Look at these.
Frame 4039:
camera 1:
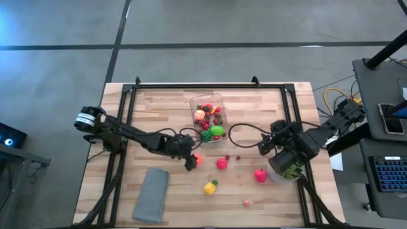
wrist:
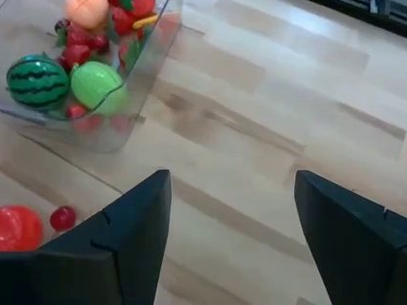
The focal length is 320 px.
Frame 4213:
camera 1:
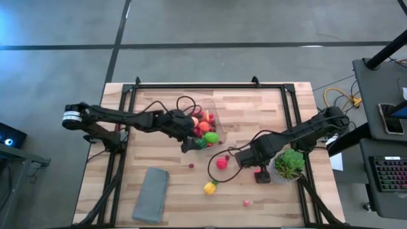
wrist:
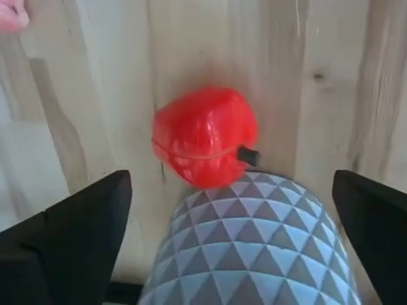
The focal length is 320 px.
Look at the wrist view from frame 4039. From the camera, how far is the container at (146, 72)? Maybe 14.7 inches.
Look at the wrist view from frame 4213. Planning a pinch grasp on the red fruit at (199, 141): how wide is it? Around 2.2 inches across.
